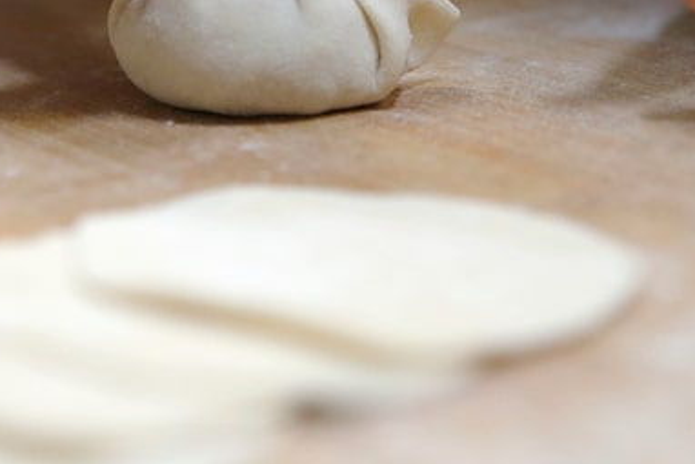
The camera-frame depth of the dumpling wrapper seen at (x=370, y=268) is 345mm.
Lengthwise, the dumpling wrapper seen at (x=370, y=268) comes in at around 83mm.
